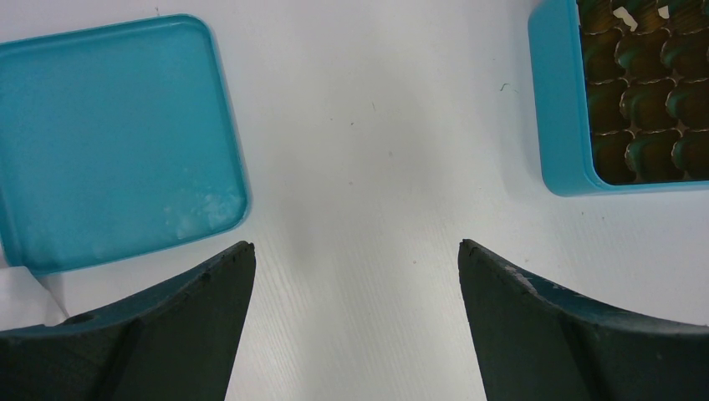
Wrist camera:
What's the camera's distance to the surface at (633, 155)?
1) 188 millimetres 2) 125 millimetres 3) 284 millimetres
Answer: 3)
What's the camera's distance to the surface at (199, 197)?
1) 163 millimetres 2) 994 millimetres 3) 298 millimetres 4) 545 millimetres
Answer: 3)
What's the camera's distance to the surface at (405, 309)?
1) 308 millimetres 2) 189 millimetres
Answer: 1)
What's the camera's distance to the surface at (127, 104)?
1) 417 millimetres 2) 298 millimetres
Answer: 2)
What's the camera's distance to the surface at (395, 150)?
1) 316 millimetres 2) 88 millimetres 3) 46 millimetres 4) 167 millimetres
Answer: 1)
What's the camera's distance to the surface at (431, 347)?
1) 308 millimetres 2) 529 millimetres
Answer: 1)
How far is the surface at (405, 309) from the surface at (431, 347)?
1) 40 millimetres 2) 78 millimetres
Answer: 1)
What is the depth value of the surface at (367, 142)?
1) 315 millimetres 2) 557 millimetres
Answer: 1)
